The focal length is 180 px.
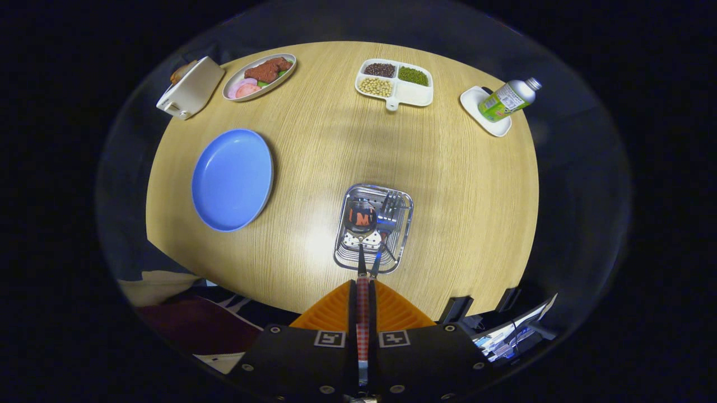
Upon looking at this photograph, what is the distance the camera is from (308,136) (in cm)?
27.4

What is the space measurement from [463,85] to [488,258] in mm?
433

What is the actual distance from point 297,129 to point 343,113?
8.6 centimetres

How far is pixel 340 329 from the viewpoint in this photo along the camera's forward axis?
75 millimetres

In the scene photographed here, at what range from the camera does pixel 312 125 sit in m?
0.28

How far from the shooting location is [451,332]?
0.06m

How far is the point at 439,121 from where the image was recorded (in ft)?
0.92

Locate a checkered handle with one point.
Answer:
[363,324]

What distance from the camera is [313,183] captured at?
27.1cm

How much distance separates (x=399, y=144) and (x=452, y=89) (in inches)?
8.91

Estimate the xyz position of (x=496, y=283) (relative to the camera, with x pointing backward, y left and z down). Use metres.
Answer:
(-0.265, -0.268, 0.171)

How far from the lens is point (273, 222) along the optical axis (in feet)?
0.88

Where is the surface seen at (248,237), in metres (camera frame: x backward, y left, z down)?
(-0.265, 0.192, 0.055)

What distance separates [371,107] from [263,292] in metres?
0.42

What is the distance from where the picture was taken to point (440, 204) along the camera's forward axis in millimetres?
272
